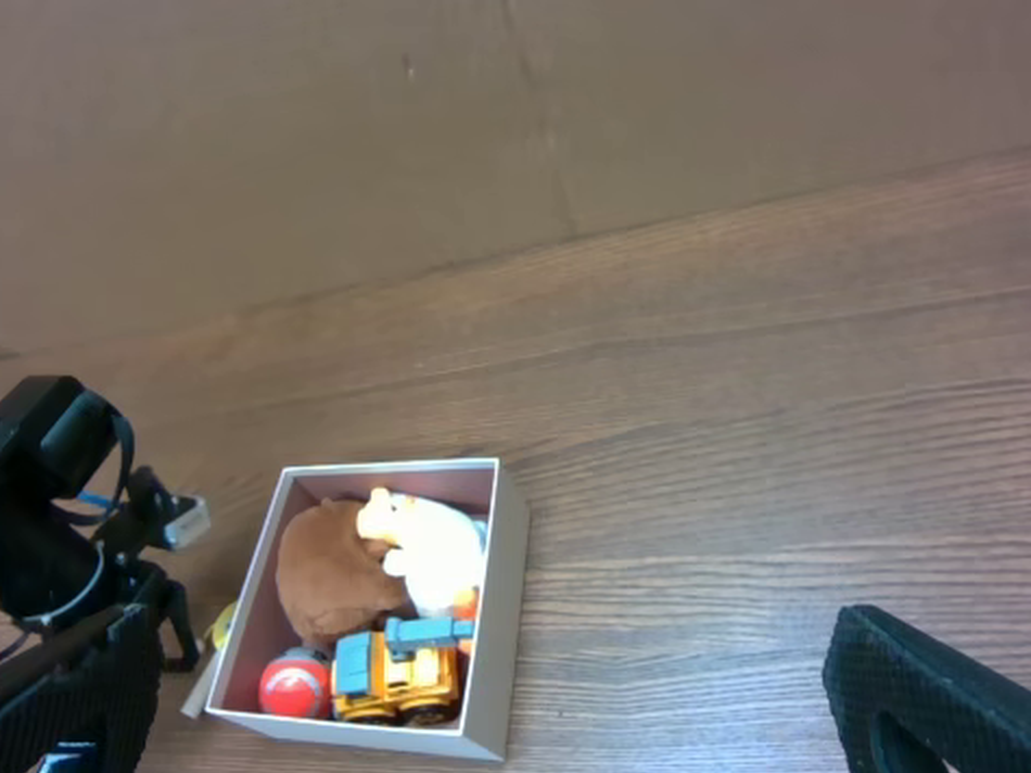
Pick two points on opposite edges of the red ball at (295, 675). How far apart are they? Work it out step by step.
Actual size ≈ 4.5 cm
Edges: (295, 650), (295, 715)
Apparent size = 715 - 650 = 65 px
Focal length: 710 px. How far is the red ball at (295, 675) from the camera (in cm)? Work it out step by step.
Depth = focal length · actual size / apparent size = 710 · 4.5 / 65 = 49.2 cm
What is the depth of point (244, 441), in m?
0.76
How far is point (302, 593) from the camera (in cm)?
52.9
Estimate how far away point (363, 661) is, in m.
0.48
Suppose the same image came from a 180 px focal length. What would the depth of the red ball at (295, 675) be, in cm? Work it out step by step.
Depth = focal length · actual size / apparent size = 180 · 4.5 / 65 = 12.5 cm
